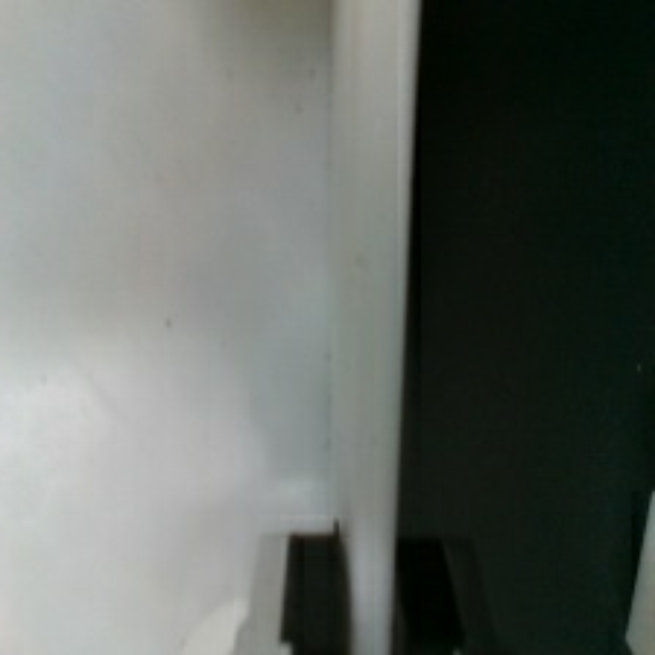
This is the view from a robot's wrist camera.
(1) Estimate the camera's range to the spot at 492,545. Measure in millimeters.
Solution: The spot at 492,545 sits about 132 mm away.
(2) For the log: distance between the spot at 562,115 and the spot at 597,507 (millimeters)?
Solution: I get 64 mm.
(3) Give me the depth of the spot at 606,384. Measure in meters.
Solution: Looks like 0.117 m.
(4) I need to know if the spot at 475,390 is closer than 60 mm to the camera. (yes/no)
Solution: No.
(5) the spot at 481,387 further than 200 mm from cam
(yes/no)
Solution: No.
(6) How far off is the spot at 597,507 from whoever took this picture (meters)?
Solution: 0.126 m, roughly.
